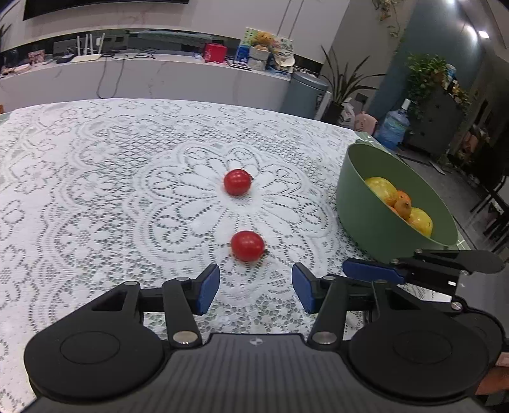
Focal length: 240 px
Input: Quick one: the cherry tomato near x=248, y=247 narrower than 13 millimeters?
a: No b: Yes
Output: a
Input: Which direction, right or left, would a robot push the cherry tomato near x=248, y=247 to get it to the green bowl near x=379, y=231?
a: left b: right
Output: b
